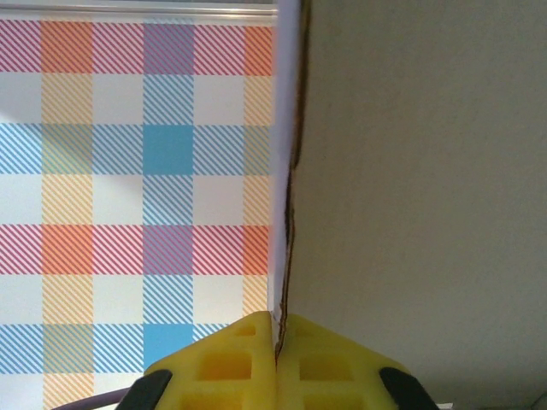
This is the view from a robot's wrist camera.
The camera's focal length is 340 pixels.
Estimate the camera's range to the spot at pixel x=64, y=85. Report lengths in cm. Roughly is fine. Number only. 58
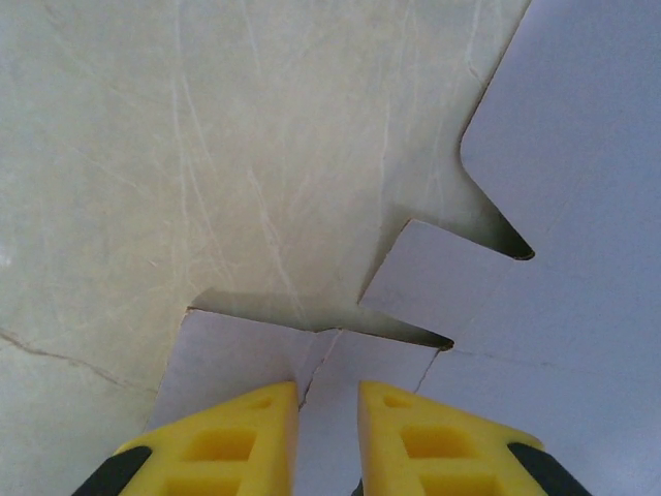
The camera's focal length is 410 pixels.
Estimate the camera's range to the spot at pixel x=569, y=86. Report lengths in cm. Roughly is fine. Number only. 8
